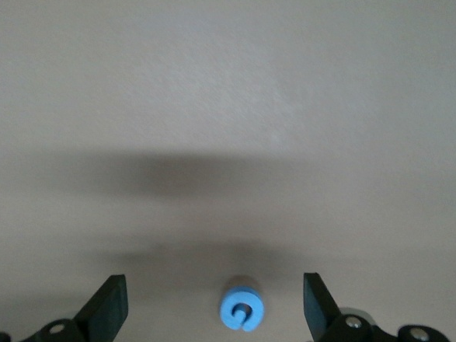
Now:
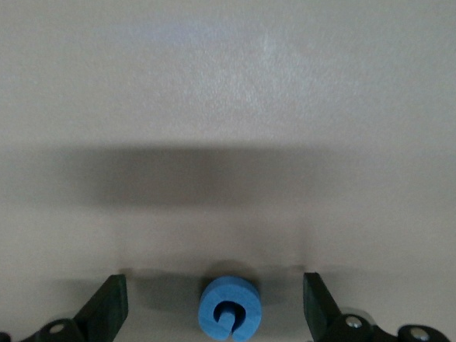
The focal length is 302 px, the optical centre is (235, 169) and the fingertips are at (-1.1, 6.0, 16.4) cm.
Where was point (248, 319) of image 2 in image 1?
[254, 315]
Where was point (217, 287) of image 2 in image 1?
[233, 293]
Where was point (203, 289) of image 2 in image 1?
[223, 294]
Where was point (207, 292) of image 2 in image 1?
[227, 297]
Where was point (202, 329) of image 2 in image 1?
[223, 321]
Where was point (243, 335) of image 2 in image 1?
[250, 326]
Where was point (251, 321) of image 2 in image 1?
[256, 317]
